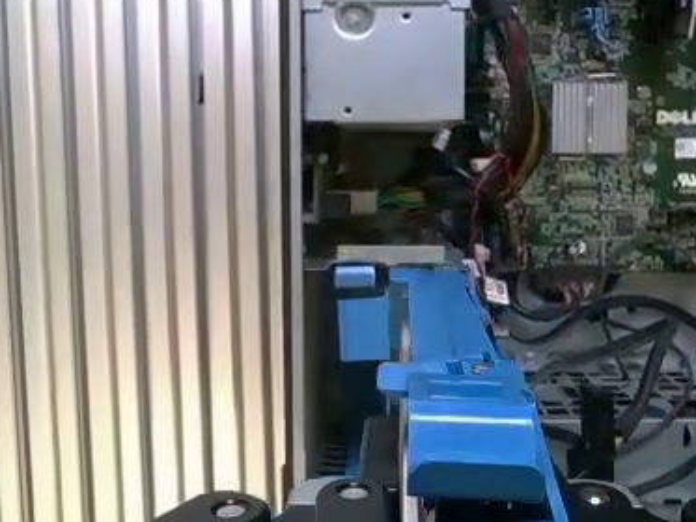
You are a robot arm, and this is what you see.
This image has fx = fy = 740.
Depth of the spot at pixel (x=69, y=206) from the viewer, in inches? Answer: 19.6 in
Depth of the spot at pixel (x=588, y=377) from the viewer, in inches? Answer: 17.6 in
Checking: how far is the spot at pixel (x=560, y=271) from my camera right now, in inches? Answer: 17.8 in
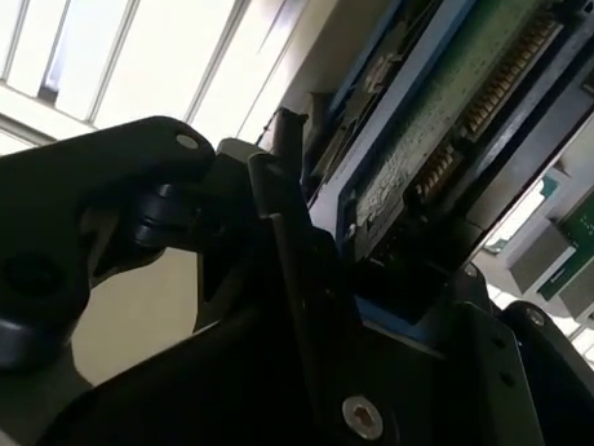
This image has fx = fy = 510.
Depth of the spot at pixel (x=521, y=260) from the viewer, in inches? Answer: 10.3 in
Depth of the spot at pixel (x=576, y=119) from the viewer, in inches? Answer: 3.4 in
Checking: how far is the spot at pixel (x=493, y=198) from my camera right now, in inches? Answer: 3.8 in
